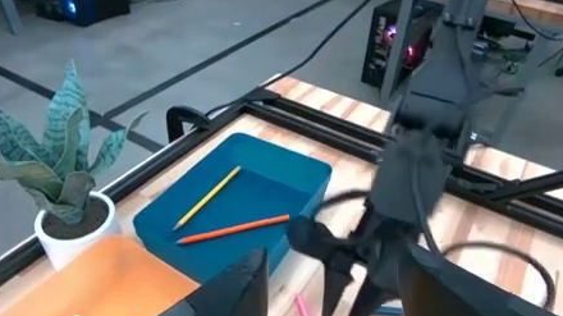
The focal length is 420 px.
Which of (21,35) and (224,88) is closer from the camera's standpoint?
(224,88)

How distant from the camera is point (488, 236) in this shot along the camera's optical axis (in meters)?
0.633

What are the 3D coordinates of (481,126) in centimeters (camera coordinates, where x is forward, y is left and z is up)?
(221.8, -108.2, 17.0)

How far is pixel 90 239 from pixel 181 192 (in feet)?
0.506

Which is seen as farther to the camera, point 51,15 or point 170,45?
point 51,15

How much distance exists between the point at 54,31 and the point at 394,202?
11.283 feet

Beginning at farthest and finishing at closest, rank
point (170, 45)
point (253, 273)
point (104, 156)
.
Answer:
1. point (170, 45)
2. point (104, 156)
3. point (253, 273)

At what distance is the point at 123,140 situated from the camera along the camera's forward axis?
1.596ft

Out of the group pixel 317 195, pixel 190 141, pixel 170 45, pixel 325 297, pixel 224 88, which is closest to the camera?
pixel 325 297

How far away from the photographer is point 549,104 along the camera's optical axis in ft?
8.672

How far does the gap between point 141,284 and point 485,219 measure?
0.536 meters

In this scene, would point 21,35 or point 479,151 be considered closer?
point 479,151

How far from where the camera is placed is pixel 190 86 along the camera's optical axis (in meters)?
2.587

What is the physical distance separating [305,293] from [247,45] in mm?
2781

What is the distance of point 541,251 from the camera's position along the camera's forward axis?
613 mm

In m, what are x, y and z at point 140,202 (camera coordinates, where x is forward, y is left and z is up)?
(0.656, 0.223, -0.072)

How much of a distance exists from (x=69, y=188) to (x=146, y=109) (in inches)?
78.86

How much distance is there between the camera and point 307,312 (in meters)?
0.514

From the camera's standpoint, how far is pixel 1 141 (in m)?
0.465

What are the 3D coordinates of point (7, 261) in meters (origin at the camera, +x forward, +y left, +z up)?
(0.532, 0.355, -0.135)

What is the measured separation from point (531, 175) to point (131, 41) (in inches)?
114.66

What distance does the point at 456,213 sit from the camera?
0.673 metres

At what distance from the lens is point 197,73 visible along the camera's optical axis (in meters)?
2.729
